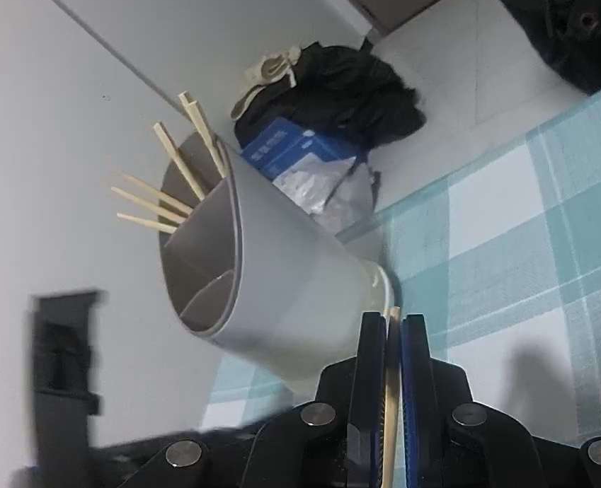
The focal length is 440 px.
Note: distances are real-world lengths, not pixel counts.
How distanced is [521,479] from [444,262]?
0.791 feet

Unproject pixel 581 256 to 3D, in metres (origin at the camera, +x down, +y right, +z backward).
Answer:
(0.009, 0.147, -0.197)

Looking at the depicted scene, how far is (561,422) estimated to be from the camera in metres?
0.16

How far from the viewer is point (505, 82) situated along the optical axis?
1.14 m

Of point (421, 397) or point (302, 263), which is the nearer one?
point (421, 397)

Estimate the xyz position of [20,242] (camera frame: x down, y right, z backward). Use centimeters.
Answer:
(1.2, -74.8, -98.0)

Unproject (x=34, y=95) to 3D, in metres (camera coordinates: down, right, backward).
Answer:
(-0.413, -0.828, -1.084)

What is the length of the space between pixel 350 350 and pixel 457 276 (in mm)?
85

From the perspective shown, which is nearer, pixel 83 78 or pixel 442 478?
pixel 442 478

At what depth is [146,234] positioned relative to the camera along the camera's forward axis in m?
1.24

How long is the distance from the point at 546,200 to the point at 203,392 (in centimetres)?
114.4

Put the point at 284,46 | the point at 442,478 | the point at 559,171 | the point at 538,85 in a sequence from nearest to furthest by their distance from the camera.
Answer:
the point at 442,478, the point at 559,171, the point at 538,85, the point at 284,46

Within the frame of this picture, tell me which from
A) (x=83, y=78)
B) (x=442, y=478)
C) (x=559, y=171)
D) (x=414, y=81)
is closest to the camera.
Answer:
(x=442, y=478)

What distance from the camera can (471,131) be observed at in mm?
1131

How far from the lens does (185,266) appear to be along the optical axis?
1.031ft

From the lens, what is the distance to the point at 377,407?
0.08 m

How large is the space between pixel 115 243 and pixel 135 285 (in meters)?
0.13

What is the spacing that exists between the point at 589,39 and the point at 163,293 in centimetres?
117.6

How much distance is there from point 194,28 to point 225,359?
1532 mm

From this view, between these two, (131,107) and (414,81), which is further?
(414,81)

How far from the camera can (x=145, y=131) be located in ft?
4.34

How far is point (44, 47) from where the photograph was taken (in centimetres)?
113.0

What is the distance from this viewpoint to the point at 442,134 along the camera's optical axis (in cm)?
124.7
